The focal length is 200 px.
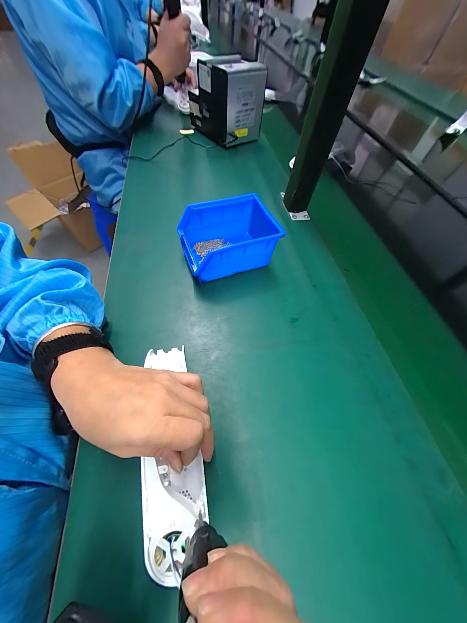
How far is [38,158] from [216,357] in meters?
1.519

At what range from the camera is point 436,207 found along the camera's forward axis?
725 mm

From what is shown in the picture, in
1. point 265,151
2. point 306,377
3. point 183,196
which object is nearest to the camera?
point 306,377

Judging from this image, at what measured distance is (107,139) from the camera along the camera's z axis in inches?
24.79

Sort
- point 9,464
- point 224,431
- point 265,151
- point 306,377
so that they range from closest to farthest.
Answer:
1. point 9,464
2. point 224,431
3. point 306,377
4. point 265,151

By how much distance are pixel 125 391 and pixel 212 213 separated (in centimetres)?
28.8

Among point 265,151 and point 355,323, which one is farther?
point 265,151

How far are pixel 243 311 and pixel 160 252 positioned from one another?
200mm

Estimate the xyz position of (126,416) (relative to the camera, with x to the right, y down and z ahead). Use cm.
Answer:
(-7.8, 7.7, 15.0)

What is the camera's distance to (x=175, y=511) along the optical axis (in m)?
0.170

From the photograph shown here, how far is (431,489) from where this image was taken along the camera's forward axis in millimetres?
208

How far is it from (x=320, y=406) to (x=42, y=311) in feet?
1.052

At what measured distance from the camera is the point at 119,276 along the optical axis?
0.336 m

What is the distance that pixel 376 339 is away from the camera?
300 millimetres

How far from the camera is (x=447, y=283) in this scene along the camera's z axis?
2.885ft

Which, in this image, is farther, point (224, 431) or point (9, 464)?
point (224, 431)

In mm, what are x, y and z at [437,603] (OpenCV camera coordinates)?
(162, 232, 163)

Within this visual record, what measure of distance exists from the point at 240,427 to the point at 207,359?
89 mm

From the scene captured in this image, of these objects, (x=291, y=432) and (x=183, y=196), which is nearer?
(x=291, y=432)

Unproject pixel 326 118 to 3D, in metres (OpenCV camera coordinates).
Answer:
(0.139, -0.289, 0.306)

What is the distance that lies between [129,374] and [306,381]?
209 millimetres

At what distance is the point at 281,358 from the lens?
281 mm

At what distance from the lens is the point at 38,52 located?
47.1 centimetres
